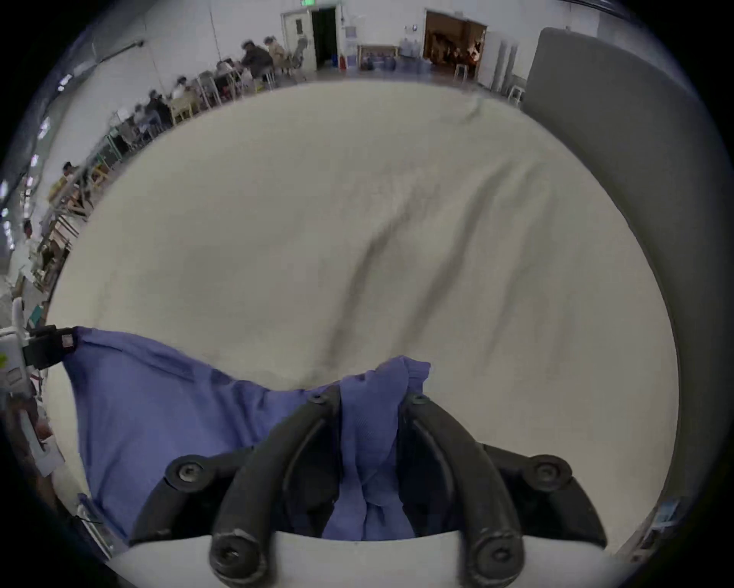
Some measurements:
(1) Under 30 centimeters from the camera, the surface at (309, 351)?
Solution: yes
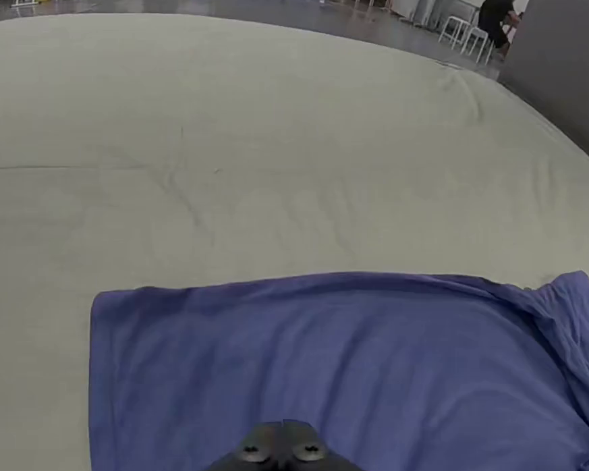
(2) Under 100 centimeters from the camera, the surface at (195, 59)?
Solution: yes
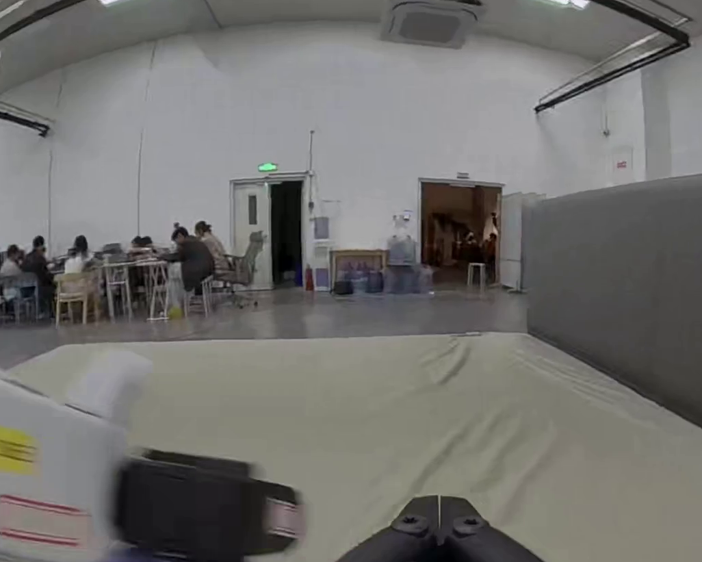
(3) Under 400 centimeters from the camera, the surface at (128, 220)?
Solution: no
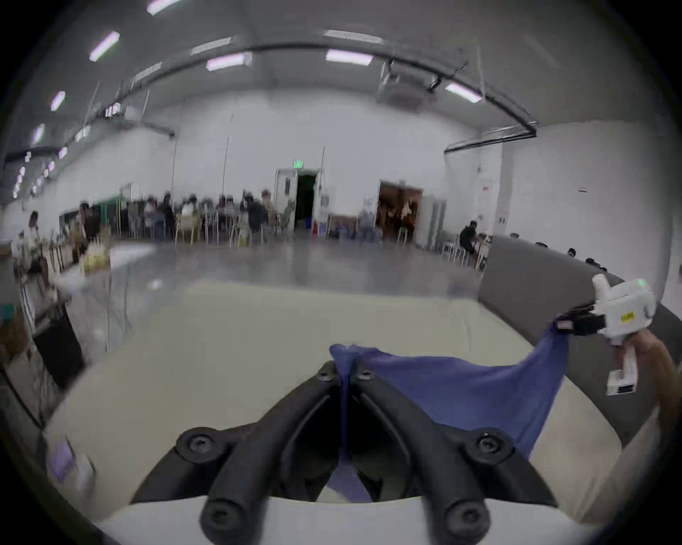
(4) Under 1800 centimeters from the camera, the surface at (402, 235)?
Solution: yes
